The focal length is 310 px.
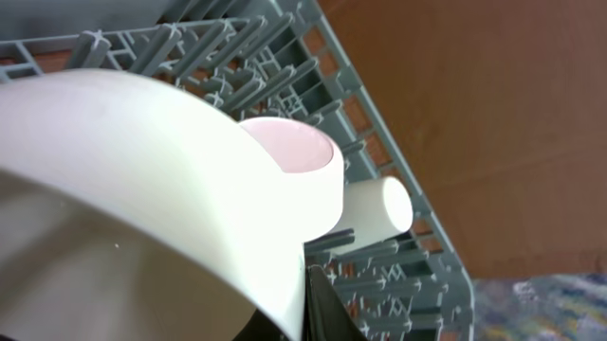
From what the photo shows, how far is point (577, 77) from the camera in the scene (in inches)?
15.83

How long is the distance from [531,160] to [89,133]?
566 millimetres

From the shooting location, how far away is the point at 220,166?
0.074 metres

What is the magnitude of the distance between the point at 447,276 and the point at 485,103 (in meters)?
0.263

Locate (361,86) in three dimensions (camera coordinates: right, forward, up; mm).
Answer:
(73, 367, 99)

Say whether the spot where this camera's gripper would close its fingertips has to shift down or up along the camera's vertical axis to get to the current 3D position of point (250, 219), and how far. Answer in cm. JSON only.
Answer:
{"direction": "up", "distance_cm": 2.3}

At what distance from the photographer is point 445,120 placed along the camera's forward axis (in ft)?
1.645

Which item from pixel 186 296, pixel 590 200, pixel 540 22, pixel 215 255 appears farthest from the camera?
pixel 590 200

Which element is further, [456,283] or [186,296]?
[456,283]

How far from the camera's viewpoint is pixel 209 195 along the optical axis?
0.068 metres

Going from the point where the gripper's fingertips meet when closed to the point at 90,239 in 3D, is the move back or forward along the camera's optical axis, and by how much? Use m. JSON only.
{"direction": "forward", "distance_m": 0.030}

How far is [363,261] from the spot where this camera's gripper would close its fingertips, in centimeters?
29.0

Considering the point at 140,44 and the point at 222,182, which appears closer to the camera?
the point at 222,182

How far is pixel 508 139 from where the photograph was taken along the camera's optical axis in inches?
18.47

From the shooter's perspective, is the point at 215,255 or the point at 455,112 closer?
the point at 215,255

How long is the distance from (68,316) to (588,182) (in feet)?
1.986

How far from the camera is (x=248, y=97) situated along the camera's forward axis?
0.320 meters

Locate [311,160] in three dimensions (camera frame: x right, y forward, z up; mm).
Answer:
(8, 226, 6)

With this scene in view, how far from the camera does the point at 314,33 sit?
367 mm

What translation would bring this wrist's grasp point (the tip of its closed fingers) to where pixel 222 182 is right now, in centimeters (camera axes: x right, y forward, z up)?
(-1.8, -2.3, 3.2)

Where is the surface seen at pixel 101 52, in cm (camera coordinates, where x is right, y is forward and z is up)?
(-10.6, 16.2, 6.2)

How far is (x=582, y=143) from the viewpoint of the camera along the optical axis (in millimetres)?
429

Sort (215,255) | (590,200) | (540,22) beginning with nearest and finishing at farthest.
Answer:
(215,255)
(540,22)
(590,200)

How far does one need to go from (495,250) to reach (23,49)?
0.677 metres

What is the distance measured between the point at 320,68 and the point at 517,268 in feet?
1.650

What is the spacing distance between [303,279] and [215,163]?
0.039 metres

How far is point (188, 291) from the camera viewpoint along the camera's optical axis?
0.128 meters
